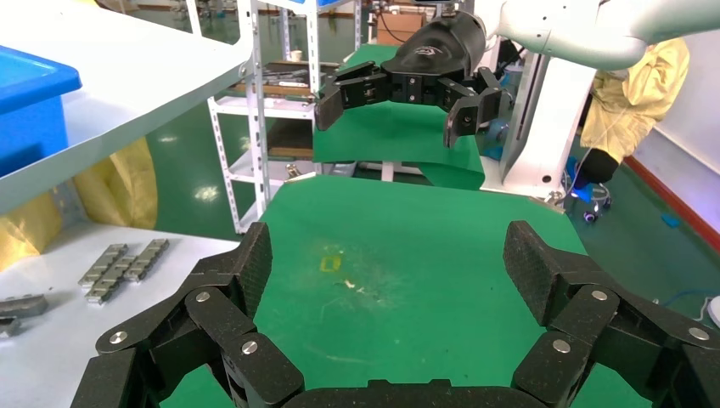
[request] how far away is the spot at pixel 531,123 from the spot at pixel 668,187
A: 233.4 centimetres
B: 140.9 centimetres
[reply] B
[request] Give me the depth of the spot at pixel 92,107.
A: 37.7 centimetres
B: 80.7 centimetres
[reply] A
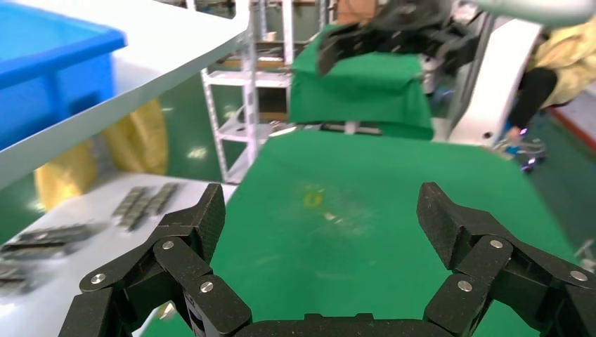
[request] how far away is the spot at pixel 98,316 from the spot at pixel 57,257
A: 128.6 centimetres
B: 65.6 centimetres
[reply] B
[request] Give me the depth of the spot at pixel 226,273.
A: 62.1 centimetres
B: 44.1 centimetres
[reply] B
